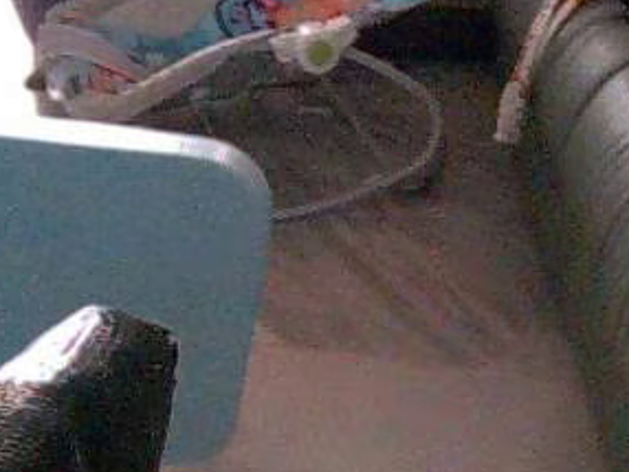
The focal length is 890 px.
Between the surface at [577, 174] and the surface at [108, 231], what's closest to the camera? the surface at [108, 231]
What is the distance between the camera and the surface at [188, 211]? 42.8 cm
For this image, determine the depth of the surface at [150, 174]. 42.1 cm
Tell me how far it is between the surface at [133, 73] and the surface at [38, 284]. 96.4 cm
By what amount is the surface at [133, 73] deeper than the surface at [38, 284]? 91.8 cm
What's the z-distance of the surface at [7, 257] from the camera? 44.2 cm
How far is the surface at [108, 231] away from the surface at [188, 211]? 3.9 cm
